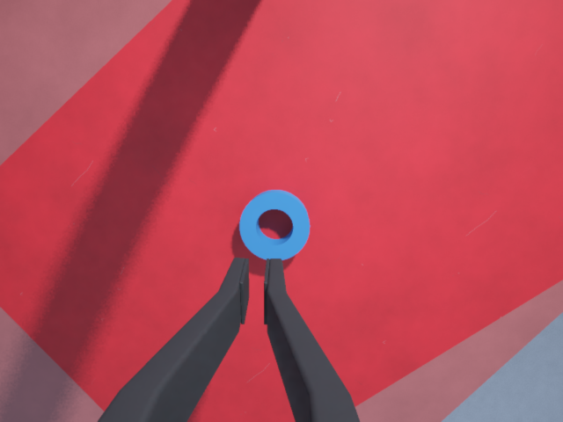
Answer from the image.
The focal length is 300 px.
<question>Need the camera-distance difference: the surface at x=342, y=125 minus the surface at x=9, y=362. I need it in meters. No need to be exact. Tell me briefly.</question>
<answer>Looks like -0.06 m.</answer>
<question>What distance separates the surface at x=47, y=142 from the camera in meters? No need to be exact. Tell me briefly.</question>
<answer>Approximately 0.27 m.</answer>
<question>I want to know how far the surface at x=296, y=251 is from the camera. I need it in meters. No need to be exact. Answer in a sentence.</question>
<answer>That's 0.26 m.</answer>
